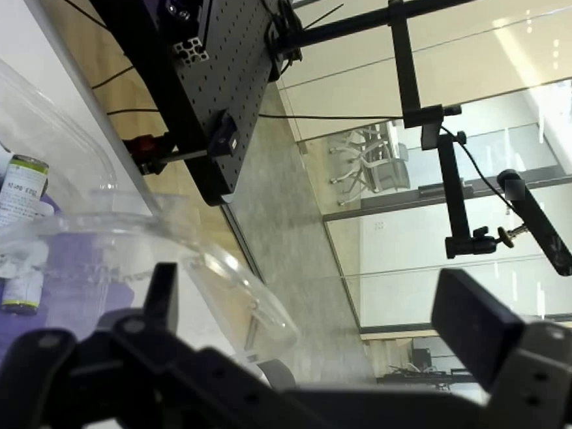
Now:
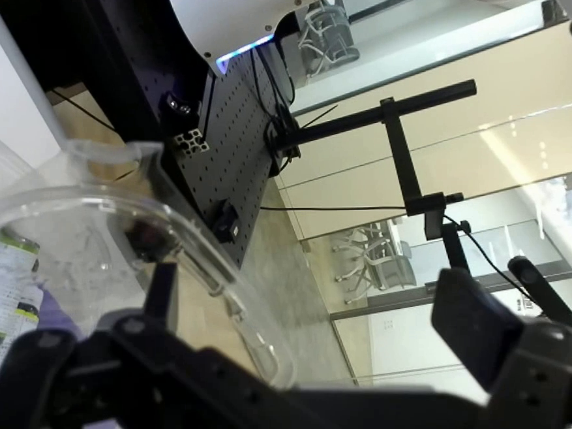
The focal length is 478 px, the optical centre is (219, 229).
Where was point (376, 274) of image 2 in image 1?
[371, 177]
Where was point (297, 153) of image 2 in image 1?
[298, 56]
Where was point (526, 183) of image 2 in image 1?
[533, 86]
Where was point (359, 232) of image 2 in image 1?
[358, 133]
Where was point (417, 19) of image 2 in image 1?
out of view
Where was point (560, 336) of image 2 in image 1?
on the gripper
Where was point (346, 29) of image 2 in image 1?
out of view
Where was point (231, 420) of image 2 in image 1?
on the gripper
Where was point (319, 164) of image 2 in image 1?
[321, 63]
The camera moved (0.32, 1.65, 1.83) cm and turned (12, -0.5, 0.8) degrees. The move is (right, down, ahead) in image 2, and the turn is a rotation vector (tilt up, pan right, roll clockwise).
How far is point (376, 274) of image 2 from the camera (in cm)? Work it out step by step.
In image 1: (371, 177)
Lens distortion: small
With the camera's turn undone = (371, 177) rotated by (-12, 0.5, -0.8) degrees = (375, 275)
Disparity in x = 375 − 376 = -1 px, too small to triangulate
Depth ≈ 470.7 cm
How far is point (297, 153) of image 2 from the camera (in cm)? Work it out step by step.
In image 1: (298, 56)
Lens distortion: small
With the camera's turn undone = (298, 56) rotated by (-12, 0.5, -0.8) degrees = (297, 162)
Disparity in y = 162 − 153 = 9 px, too small to triangulate
Depth ≈ 101.7 cm
